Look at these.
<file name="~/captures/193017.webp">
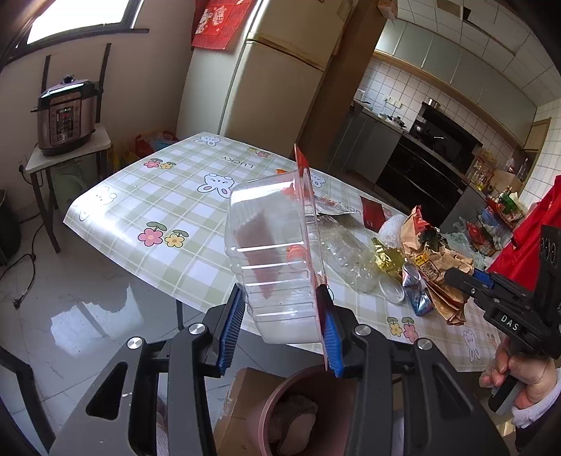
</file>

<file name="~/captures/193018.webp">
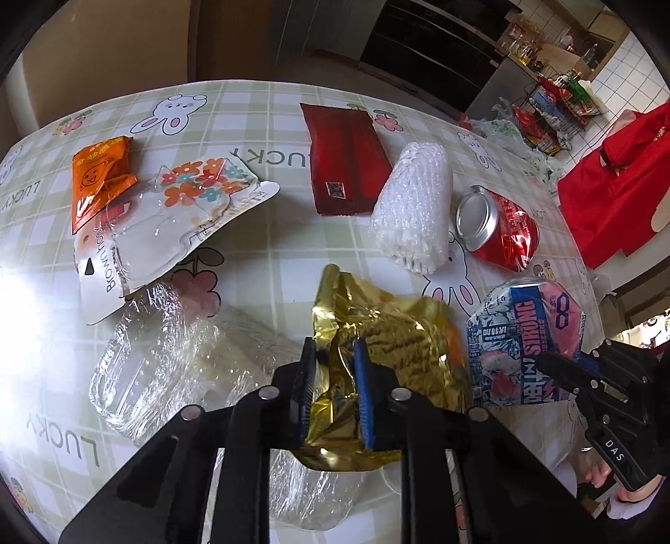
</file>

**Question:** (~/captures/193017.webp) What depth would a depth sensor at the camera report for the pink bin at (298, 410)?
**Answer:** 385 mm.

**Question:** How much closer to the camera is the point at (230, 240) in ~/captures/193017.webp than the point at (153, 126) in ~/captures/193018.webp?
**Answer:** 87 mm.

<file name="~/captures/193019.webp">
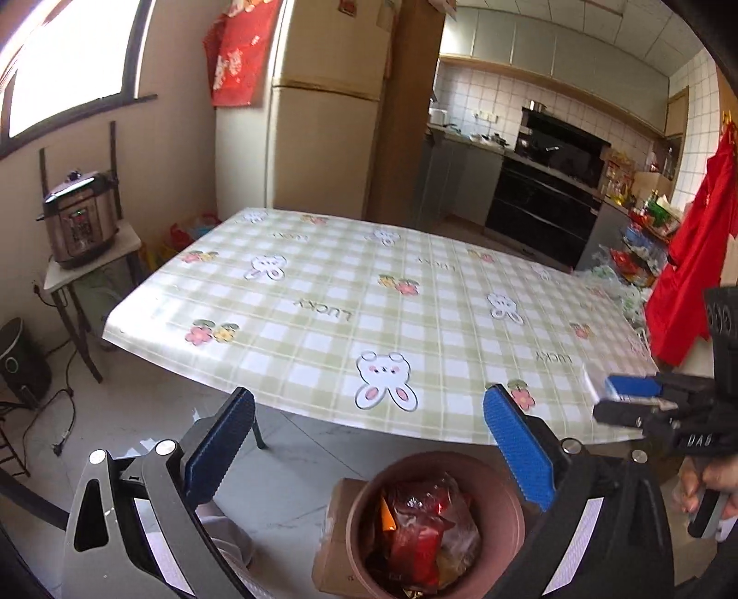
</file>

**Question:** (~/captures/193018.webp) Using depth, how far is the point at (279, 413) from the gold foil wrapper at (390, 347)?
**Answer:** 73 mm.

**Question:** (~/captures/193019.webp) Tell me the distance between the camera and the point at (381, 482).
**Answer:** 338 mm.

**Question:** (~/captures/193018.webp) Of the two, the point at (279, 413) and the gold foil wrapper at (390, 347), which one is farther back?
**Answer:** The gold foil wrapper at (390, 347).

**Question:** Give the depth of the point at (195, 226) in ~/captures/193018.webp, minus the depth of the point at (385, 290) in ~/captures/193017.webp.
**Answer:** -222 mm.

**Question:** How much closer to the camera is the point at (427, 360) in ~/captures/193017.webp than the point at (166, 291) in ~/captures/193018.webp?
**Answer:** 68 mm.

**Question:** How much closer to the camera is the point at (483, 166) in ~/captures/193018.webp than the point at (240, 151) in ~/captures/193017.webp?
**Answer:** 300 mm.

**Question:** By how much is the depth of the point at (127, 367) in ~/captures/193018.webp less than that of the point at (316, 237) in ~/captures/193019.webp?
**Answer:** 554 mm.

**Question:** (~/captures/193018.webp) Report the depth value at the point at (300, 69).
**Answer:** 1248 mm.

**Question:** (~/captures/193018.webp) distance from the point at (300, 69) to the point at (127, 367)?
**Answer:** 1804 mm.

